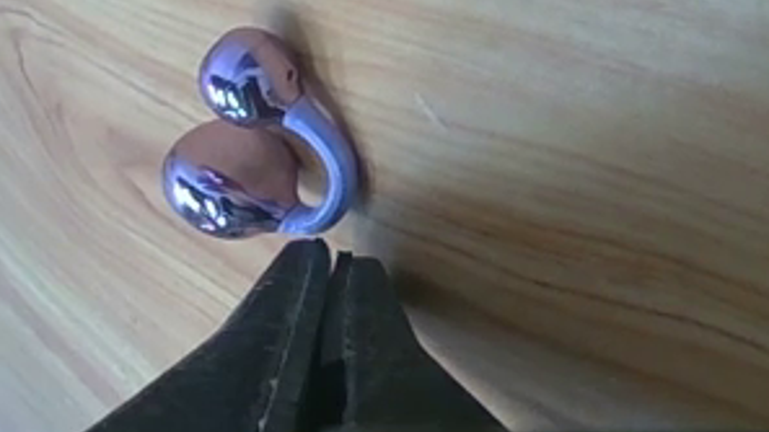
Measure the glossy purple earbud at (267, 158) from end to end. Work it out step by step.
True size ≈ 2.5 cm
Edge pixels: (238, 237), (300, 72)
Size in the image = √((300 - 238)² + (237 - 72)²) = 176 px
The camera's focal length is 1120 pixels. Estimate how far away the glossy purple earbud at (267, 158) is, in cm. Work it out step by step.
Distance = focal length × true size / size in the image = 1120 × 2.5 / 176 = 15.9 cm
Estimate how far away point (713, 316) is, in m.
0.103
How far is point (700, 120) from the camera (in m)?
0.095
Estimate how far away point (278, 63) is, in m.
0.142
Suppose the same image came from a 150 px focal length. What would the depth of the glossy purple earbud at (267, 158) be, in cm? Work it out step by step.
Distance = focal length × true size / size in the image = 150 × 2.5 / 176 = 2.1 cm
